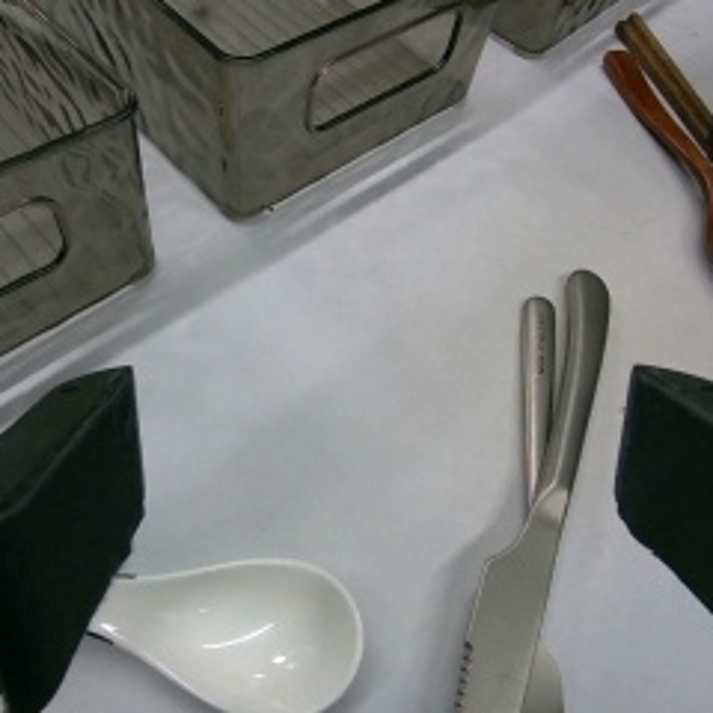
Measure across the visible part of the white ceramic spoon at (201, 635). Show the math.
Real span ≈ 7.6 cm
Edge pixels: (99, 635), (363, 635)
Apparent span = 363 − 99 = 264 px
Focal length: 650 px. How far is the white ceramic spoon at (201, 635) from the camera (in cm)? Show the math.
Distance from the camera = focal length × real span / apparent span = 650 × 7.6 / 264 = 18.7 cm
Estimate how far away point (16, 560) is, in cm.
6.4
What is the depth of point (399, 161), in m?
0.299
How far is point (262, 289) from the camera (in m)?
0.254
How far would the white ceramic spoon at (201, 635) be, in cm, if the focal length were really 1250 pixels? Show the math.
Distance from the camera = focal length × real span / apparent span = 1250 × 7.6 / 264 = 36.0 cm
